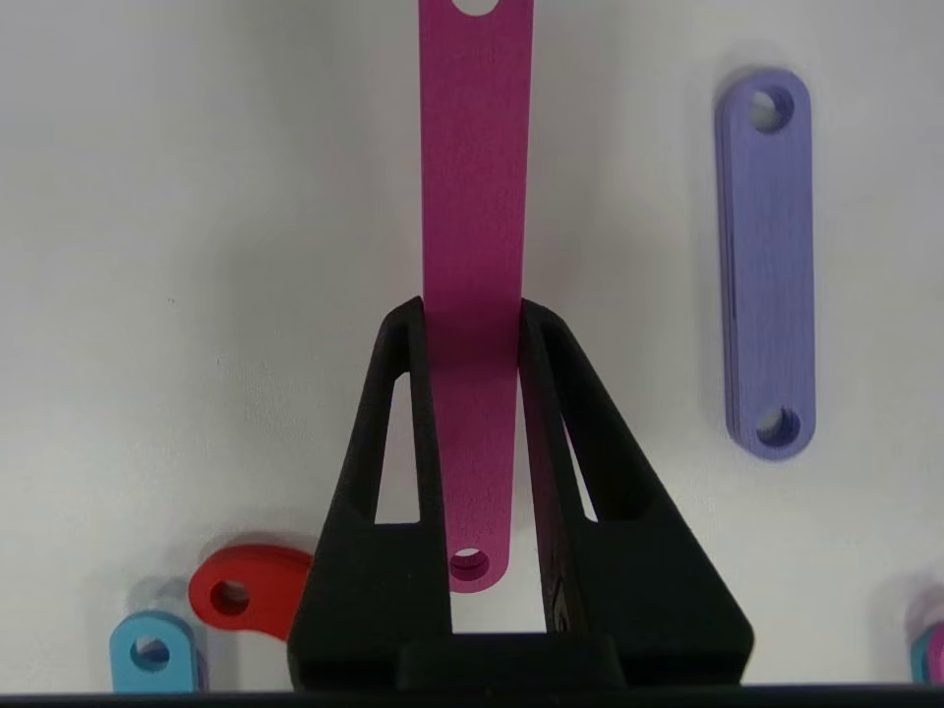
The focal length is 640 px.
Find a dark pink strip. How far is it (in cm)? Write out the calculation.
Location: (476, 197)
Edge pixels: (423, 296), (521, 296)
Apparent span = 521 - 423 = 98 px
Physical span ≈ 1.8 cm
Distance = focal length * physical span / apparent span = 640 * 1.8 / 98 = 11.8 cm
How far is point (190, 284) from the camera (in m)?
0.15
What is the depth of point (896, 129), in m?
0.14
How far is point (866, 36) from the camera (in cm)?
14.1
